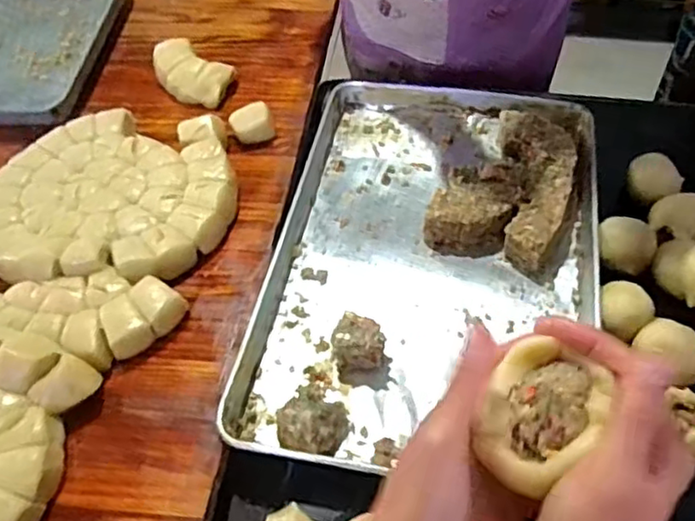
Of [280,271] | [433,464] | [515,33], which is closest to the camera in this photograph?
[433,464]

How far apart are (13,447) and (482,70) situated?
0.883 m

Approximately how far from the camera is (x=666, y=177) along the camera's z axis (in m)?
0.874

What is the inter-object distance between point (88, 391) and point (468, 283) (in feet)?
1.530

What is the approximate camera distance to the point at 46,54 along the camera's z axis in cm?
119.5

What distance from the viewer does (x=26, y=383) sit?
740 millimetres

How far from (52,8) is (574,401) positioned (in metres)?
1.269

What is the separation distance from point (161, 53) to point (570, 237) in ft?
2.363

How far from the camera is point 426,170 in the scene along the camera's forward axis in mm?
977

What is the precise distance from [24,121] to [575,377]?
1.039 meters

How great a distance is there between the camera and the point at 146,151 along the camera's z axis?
936 millimetres

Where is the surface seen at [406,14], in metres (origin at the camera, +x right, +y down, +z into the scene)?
(0.096, -0.400, 1.045)

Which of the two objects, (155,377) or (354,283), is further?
(354,283)

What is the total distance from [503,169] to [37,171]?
2.110 feet

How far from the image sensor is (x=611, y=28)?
2190 millimetres

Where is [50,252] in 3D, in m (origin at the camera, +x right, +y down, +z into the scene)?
(-0.369, -0.011, 0.841)

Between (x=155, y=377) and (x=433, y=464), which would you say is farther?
(x=155, y=377)

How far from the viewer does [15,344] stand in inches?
29.99

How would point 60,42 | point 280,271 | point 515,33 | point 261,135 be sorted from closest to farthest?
point 280,271 → point 261,135 → point 515,33 → point 60,42

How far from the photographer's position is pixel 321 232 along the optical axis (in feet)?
3.008

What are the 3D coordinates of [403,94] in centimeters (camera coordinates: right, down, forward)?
(9.2, -27.0, 105.3)

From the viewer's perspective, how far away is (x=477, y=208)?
2.827 feet

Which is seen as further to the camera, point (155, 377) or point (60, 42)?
point (60, 42)
